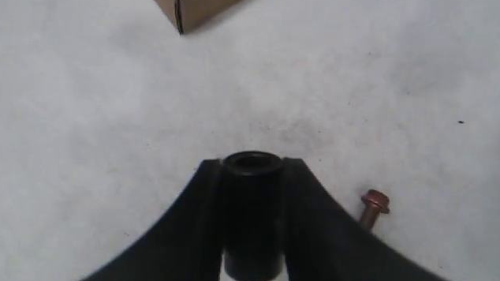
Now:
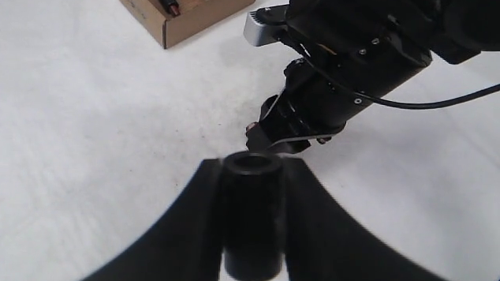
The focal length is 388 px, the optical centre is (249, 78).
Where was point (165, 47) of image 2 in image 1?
[181, 32]
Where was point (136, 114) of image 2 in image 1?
[137, 142]
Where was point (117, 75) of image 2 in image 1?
[110, 76]
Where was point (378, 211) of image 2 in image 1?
out of view
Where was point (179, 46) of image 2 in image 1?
[204, 29]
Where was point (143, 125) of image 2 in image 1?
[147, 159]
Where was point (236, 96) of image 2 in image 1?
[285, 113]
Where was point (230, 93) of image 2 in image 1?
[277, 107]
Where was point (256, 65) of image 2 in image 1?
[318, 61]
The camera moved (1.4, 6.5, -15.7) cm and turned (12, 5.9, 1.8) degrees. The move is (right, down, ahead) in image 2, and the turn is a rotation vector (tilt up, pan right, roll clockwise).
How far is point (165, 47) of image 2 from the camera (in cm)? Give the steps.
Match in image 1: (181, 32)
Lens distortion: small
With the camera's turn undone = (181, 32) rotated by (-12, -5.9, -1.8) degrees = (139, 116)
Disparity in y = 116 − 47 = 69 px
Pixels from centre = 116 − 78 = 38 px
Depth = (focal length × move down − pixels from centre × move ahead) / disparity = (388 × 6.5 − 38 × (-15.7)) / 69 = (2522 − (-596.6)) / 69 = 3118.6 / 69 = 45.2 cm
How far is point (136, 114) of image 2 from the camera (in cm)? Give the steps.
Match in image 1: (137, 142)
Lens distortion: small
With the camera's turn undone = (137, 142) rotated by (-12, -5.9, -1.8) degrees = (87, 239)
Disparity in y = 239 − 114 = 125 px
Pixels from centre = 239 − 78 = 161 px
Depth = (focal length × move down − pixels from centre × move ahead) / disparity = (388 × 6.5 − 161 × (-15.7)) / 125 = (2522 − (-2527.7)) / 125 = 5049.7 / 125 = 40.4 cm
